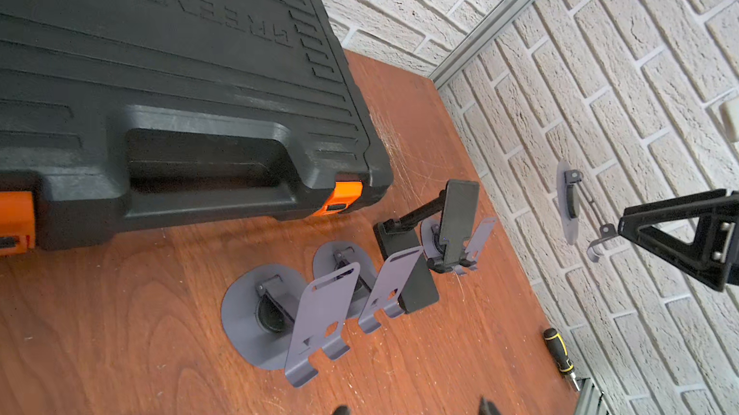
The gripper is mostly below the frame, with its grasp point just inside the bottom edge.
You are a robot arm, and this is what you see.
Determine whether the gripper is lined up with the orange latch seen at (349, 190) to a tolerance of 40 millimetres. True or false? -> false
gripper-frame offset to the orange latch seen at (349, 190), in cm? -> 6.8 to the left; 2.6 down; 24.3 forward
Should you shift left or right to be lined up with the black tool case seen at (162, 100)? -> left
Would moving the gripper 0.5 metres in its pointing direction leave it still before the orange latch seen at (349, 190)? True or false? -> false
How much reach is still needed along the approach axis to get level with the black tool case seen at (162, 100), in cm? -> 16.6
